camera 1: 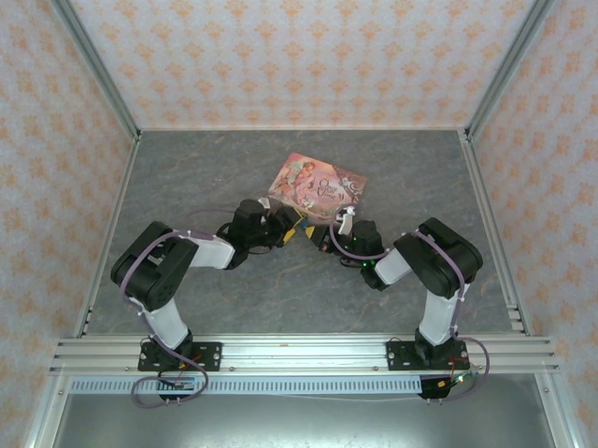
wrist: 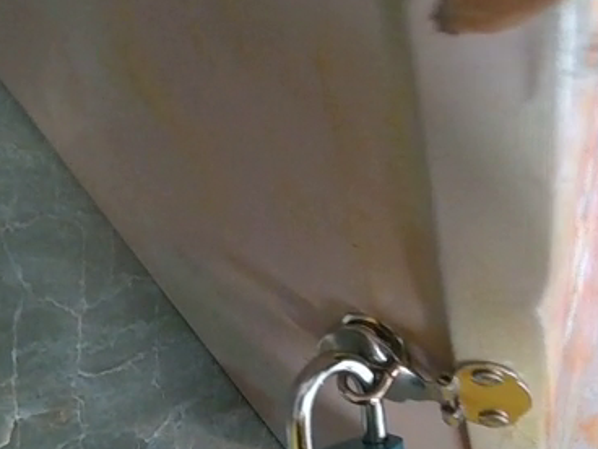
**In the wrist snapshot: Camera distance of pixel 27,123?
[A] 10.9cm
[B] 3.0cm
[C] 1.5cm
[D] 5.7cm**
[A]

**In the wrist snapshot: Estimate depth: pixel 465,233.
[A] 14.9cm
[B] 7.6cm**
[B]

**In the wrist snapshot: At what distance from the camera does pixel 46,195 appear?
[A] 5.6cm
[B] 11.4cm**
[B]

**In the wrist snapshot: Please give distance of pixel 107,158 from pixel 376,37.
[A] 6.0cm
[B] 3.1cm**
[A]

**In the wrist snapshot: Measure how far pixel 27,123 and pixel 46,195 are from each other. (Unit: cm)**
1.3cm

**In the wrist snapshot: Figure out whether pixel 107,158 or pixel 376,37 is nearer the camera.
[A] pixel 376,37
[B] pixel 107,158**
[A]

